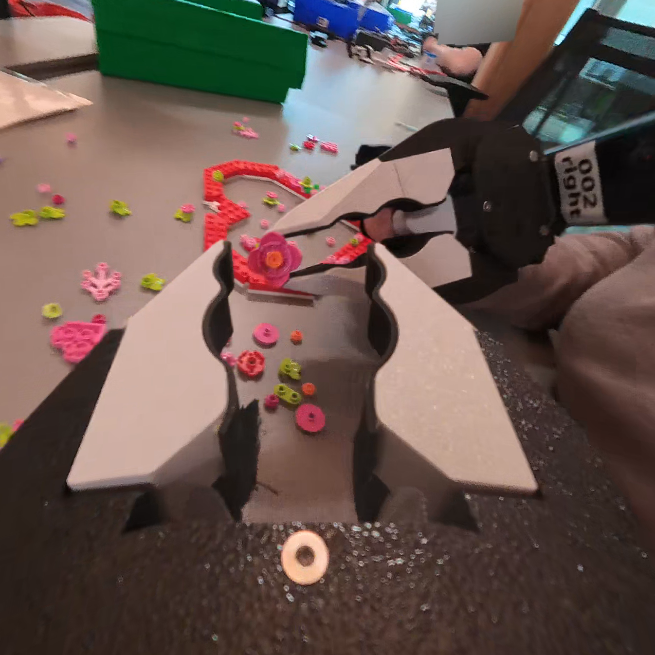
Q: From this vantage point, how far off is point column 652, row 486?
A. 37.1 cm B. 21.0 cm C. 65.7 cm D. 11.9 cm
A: B
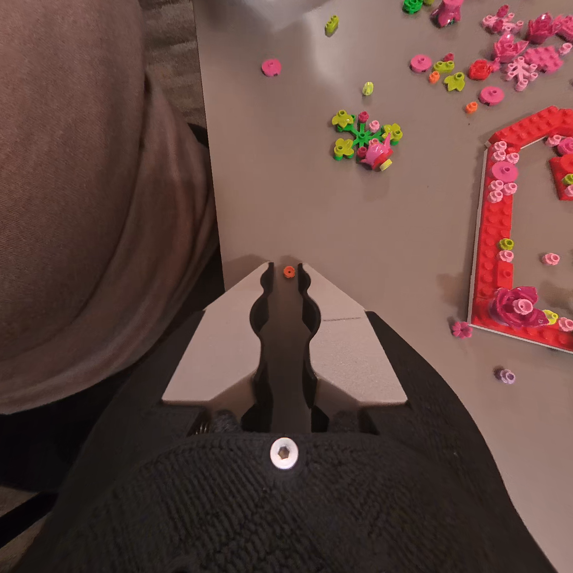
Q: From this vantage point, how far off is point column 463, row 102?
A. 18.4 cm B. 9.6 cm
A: A
